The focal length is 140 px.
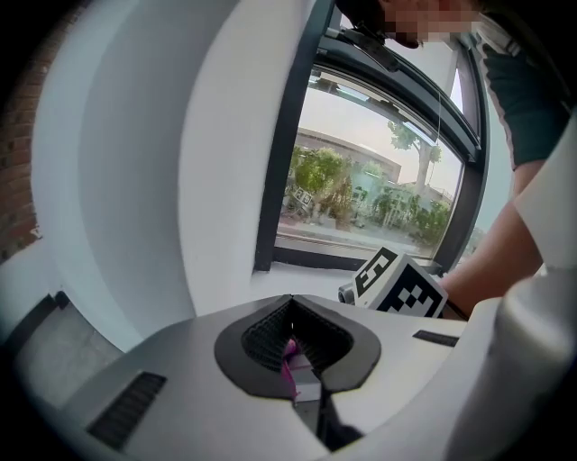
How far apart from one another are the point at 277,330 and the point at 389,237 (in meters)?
0.609

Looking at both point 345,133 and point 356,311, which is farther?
point 345,133

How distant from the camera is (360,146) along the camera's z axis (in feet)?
1.308

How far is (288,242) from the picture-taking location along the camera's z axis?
1.352ft

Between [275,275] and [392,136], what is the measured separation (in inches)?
25.14

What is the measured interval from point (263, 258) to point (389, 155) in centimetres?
57.2

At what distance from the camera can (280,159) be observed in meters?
0.250

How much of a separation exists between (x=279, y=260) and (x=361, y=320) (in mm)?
336

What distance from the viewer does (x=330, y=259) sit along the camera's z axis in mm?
398

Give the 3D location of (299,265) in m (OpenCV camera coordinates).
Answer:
(0.031, 0.105, 0.398)

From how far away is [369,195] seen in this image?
451mm

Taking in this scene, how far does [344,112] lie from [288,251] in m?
0.503

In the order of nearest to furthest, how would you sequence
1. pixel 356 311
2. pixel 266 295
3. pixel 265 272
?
pixel 356 311 < pixel 266 295 < pixel 265 272

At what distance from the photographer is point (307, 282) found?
34.0 cm

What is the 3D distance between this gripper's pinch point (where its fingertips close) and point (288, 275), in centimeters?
24.9

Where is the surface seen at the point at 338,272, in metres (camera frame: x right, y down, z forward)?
(0.154, 0.133, 0.403)

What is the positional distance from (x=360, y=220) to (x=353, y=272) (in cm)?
19.4

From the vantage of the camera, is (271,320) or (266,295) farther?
(266,295)

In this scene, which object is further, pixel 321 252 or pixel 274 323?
pixel 321 252

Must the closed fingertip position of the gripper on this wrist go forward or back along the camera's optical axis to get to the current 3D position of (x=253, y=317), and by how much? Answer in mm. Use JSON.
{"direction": "back", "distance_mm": 41}

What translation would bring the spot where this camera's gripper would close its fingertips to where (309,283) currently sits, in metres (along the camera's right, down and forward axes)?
(0.045, 0.085, 0.230)

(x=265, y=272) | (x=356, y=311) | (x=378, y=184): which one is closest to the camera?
(x=356, y=311)

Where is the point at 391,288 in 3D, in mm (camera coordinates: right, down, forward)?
(76, 43, 83)

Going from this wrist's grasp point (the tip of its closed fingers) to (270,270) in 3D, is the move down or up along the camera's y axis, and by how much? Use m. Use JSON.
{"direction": "down", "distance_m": 0.054}

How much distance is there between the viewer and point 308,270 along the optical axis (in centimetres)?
38.6

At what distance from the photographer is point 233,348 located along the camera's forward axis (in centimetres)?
4.5

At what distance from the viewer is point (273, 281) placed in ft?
1.043
